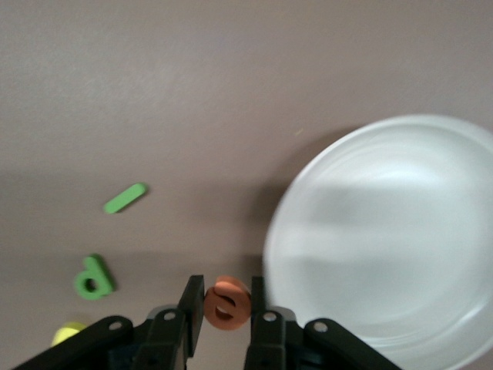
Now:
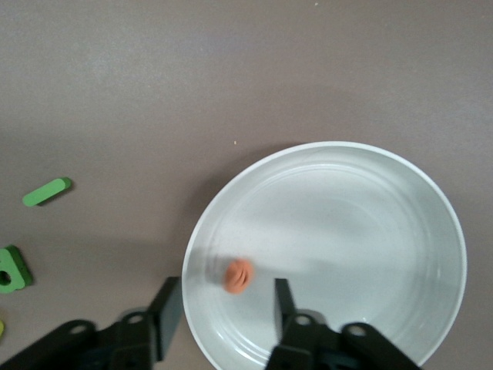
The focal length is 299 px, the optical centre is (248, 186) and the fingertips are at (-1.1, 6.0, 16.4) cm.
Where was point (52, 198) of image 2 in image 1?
[131, 204]
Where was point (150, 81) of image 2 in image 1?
[214, 81]
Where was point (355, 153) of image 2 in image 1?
[415, 130]
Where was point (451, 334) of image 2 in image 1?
out of view
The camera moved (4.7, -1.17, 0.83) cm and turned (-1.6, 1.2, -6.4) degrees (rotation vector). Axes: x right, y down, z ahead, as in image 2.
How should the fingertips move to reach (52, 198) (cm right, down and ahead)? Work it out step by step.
In image 1: (131, 204)
Lens distortion: small
With the camera's turn undone = (131, 204) rotated by (1.6, -1.2, 6.4) degrees = (123, 182)
Parallax in x = 123 - 52 = 71 px
Pixels from centre = 123 - 248 = -125 px
Depth = (focal length * move right - pixels from centre * move ahead) / parallax = (299 * 4.7 - (-125) * 0.83) / 71 = (1405.3 - (-103.75)) / 71 = 1509.05 / 71 = 21.3 cm
Right of the camera = (x - centre x) * depth / focal length = (52 - 248) * 21.3 / 299 = -14.0 cm
Down from the camera = (y - centre y) * depth / focal length = (198 - 186) * 21.3 / 299 = 0.9 cm
Offset = (right, down, depth) - fingertips = (-14.0, 0.9, 21.3) - (-1.1, 6.0, 16.4) = (-12.9, -5.1, 4.9) cm
Between the fingers? no
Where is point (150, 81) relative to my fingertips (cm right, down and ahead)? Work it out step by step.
In image 1: (214, 81)
Lens distortion: small
With the camera's turn undone = (214, 81) rotated by (1.6, -1.2, 6.4) degrees = (220, 68)
Parallax in x = 220 - 150 = 70 px
Pixels from centre = 220 - 248 = -28 px
Depth = (focal length * move right - pixels from centre * move ahead) / parallax = (299 * 4.7 - (-28) * 0.83) / 70 = (1405.3 - (-23.24)) / 70 = 1428.54 / 70 = 20.4 cm
Right of the camera = (x - centre x) * depth / focal length = (150 - 248) * 20.4 / 299 = -6.7 cm
Down from the camera = (y - centre y) * depth / focal length = (81 - 186) * 20.4 / 299 = -7.2 cm
Offset = (right, down, depth) - fingertips = (-6.7, -7.2, 20.4) - (-1.1, 6.0, 16.4) = (-5.6, -13.2, 4.0) cm
Between the fingers? no
